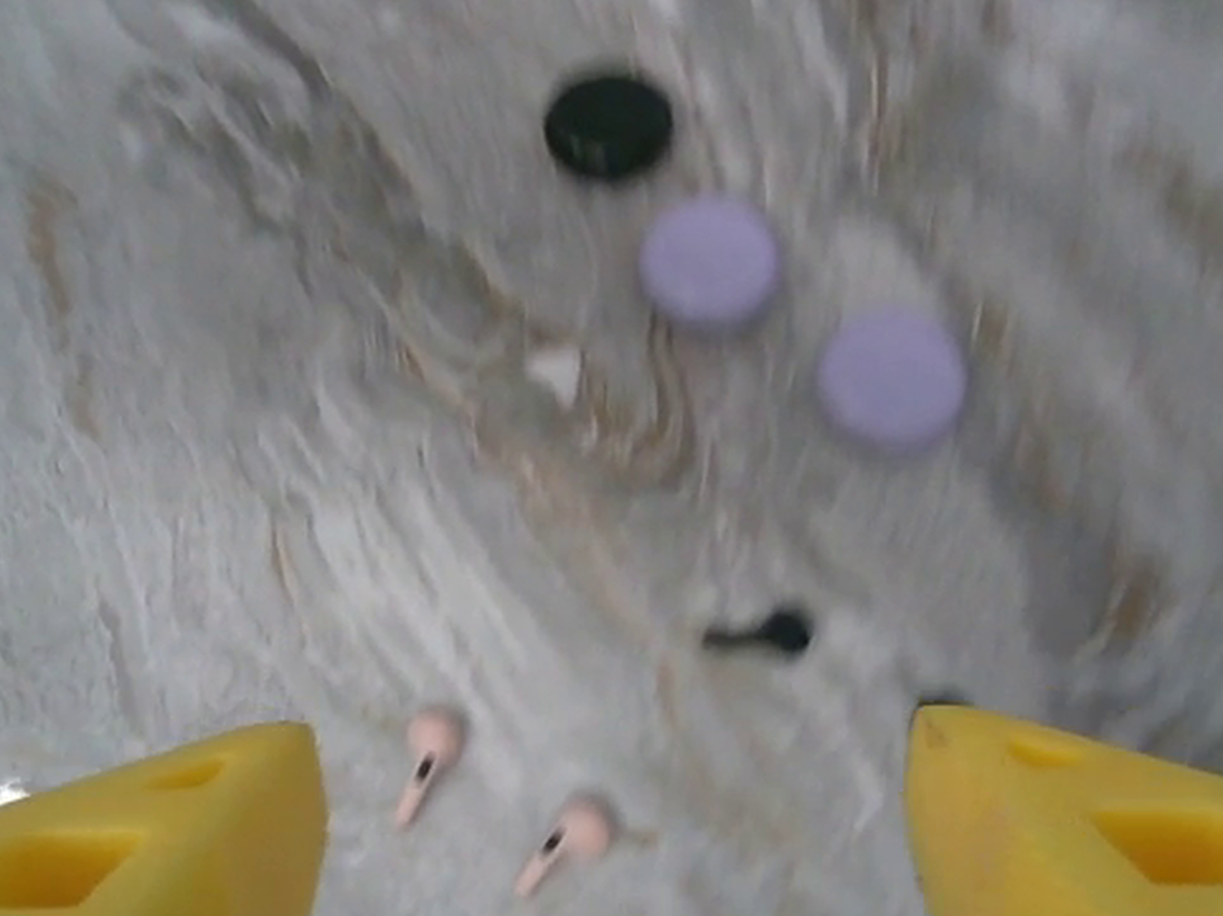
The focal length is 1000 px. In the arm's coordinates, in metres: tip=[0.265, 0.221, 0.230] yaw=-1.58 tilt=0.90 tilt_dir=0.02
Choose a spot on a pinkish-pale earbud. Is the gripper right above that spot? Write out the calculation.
Pinkish-pale earbud: at (584, 828)
Going straight down, the gripper lands at: (637, 823)
Gap right in the image ≈ -0.015 m
Gap up in the image ≈ -0.001 m
Image right, in the arm's axes = (cos(yaw), sin(yaw)) = (cos(-1.58), sin(-1.58)) = (-0.009, -1.000)
Image up, in the arm's axes = (-sin(yaw), cos(yaw)) = (1.000, -0.009)
Move = gap right × image right + gap up × image up = -0.015 × (-0.009, -1.000) + (-0.001) × (1.000, -0.009) = (-0.001, 0.015) m
Target = tip + move = (0.265, 0.221) + (-0.001, 0.015) = (0.264, 0.236) m
Length of the move = √((-0.001)² + 0.015²) = 0.015 m
Lined up (within 0.02 m)? 0.015 < 0.02, so yes
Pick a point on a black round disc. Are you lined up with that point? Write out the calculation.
Black round disc: at (607, 125)
Going straight down, the gripper lands at: (637, 823)
Gap right in the image ≈ -0.007 m
Gap up in the image ≈ 0.235 m
Image right, in the arm's axes = (cos(yaw), sin(yaw)) = (cos(-1.58), sin(-1.58)) = (-0.009, -1.000)
Image up, in the arm's axes = (-sin(yaw), cos(yaw)) = (1.000, -0.009)
Move = gap right × image right + gap up × image up = -0.007 × (-0.009, -1.000) + 0.235 × (1.000, -0.009) = (0.235, 0.005) m
Target = tip + move = (0.265, 0.221) + (0.235, 0.005) = (0.500, 0.226) m
Length of the move = √(0.235² + 0.005²) = 0.235 m
Lined up (within 0.02 m)? 0.235 ≥ 0.02, so no
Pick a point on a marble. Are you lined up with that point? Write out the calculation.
Marble: at (234, 386)
Going straight down, the gripper lands at: (637, 823)
Gap right in the image ≈ -0.140 m
Gap up in the image ≈ 0.142 m
Image right, in the arm's axes = (cos(yaw), sin(yaw)) = (cos(-1.58), sin(-1.58)) = (-0.009, -1.000)
Image up, in the arm's axes = (-sin(yaw), cos(yaw)) = (1.000, -0.009)
Move = gap right × image right + gap up × image up = -0.140 × (-0.009, -1.000) + 0.142 × (1.000, -0.009) = (0.143, 0.139) m
Target = tip + move = (0.265, 0.221) + (0.143, 0.139) = (0.408, 0.360) m
Length of the move = √(0.143² + 0.139²) = 0.199 m
Lined up (within 0.02 m)? 0.199 ≥ 0.02, so no
